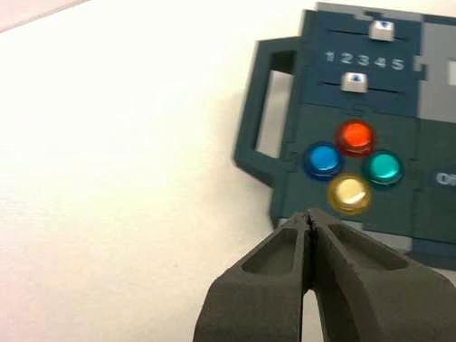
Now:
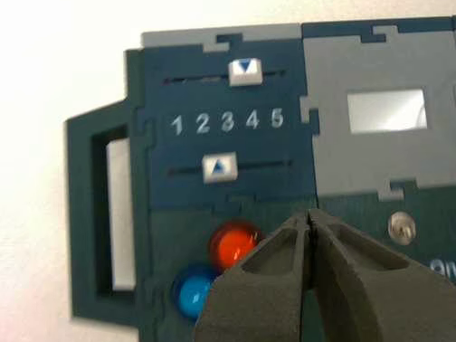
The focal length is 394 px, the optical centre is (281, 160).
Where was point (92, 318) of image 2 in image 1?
[246, 163]
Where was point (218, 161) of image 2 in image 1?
[355, 75]
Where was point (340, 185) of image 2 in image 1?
[436, 115]
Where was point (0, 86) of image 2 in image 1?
[195, 41]
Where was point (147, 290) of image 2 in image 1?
[288, 152]
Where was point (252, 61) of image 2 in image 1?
[389, 23]
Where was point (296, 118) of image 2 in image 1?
[411, 67]
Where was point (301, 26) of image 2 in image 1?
[423, 15]
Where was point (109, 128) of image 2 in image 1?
[284, 50]
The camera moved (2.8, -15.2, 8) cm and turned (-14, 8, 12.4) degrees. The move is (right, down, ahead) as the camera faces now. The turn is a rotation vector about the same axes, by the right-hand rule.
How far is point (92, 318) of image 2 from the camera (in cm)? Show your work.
In image 1: (246, 163)
Lens distortion: small
Without the rotation = (246, 163) rotated by (14, -8, -12.4) degrees = (179, 79)
Disparity in y = 79 − 318 = -239 px
Pixels from centre = 79 − 160 = -81 px
Depth = (focal length × move down − pixels from centre × move ahead) ÷ disparity = (394 × (-15.2) − (-81) × 8) ÷ (-239) = (-5988.8 − (-648)) ÷ (-239) = -5340.8 ÷ (-239) = 22.3 cm
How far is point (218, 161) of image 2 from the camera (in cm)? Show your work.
In image 1: (355, 75)
Lens distortion: small
Without the rotation = (355, 75) rotated by (14, -8, -12.4) degrees = (271, -41)
Disparity in y = -41 − 161 = -202 px
Pixels from centre = -41 − 160 = -201 px
Depth = (focal length × move down − pixels from centre × move ahead) ÷ disparity = (394 × (-15.2) − (-201) × 8) ÷ (-202) = (-5988.8 − (-1608)) ÷ (-202) = -4380.8 ÷ (-202) = 21.7 cm
